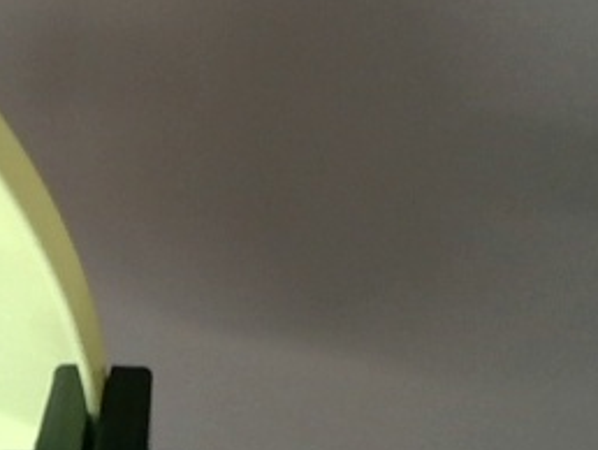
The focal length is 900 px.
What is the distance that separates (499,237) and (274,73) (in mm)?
113

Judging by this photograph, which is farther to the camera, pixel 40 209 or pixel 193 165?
pixel 193 165

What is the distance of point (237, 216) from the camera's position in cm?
39.1

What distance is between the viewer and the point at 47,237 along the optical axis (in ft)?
0.458

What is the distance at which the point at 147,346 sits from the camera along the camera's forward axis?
0.436 meters

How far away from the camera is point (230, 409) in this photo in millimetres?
449

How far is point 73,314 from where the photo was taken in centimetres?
14.2

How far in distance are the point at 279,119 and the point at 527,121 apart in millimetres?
94

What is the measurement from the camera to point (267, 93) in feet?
1.177

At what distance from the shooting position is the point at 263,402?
44.3 cm

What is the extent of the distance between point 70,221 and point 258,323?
97 mm

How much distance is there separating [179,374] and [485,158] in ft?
0.595

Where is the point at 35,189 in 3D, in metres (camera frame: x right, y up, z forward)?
(-0.042, 0.006, 0.142)

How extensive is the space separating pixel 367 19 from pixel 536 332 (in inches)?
6.07

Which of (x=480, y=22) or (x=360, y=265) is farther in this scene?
(x=360, y=265)

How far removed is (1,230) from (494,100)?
23.7 cm

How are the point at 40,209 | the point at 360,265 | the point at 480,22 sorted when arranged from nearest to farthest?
the point at 40,209, the point at 480,22, the point at 360,265

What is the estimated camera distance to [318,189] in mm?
379

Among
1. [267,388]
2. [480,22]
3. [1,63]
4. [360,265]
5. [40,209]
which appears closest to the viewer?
[40,209]

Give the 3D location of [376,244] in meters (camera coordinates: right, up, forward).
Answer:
(0.031, -0.007, 0.390)

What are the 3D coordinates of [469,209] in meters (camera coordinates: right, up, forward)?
(0.067, 0.007, 0.375)

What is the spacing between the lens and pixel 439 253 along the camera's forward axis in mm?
388

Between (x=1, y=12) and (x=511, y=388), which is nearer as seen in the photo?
(x=1, y=12)
